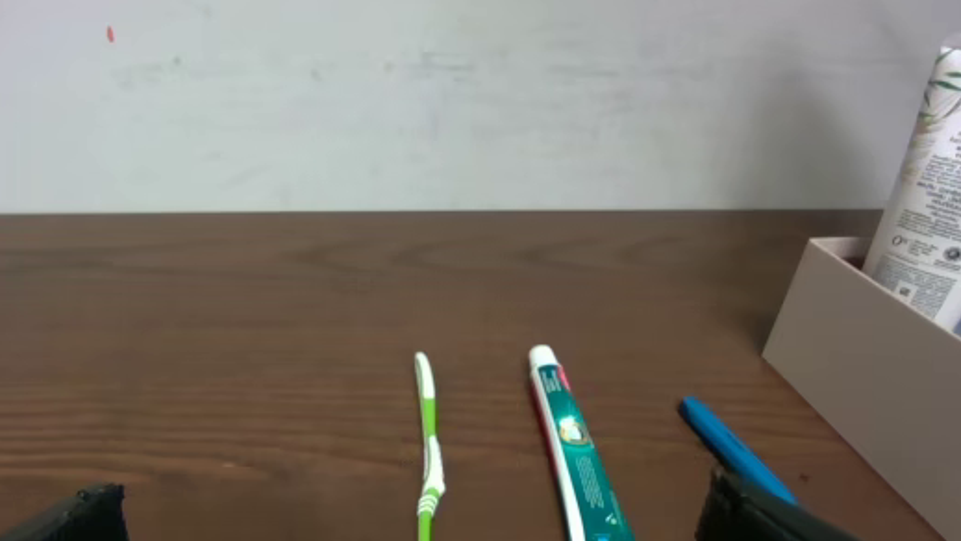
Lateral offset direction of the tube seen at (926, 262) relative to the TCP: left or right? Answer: Right
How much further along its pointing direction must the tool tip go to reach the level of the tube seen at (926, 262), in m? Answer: Roughly 0.228 meters
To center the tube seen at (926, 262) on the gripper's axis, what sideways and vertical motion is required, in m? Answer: Right by 0.284 meters; down by 0.052 meters
